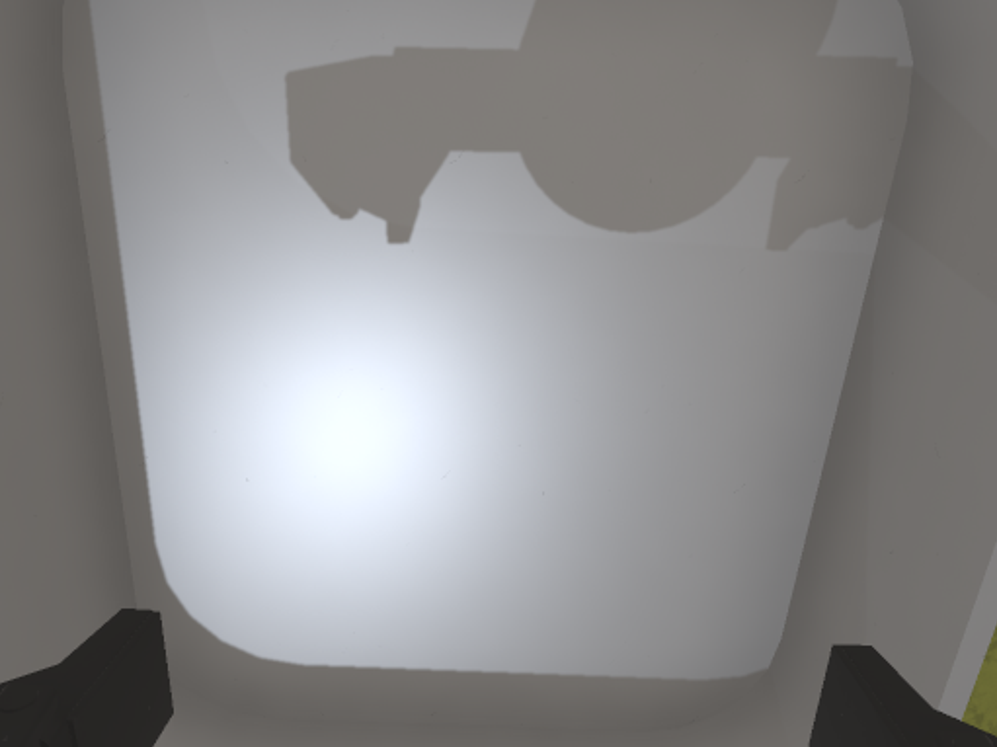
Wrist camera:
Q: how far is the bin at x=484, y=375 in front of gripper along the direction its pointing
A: Around 14.7cm
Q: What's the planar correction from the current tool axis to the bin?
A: 0.6cm left; 1.1cm up
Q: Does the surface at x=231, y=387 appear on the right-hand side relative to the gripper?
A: Nope
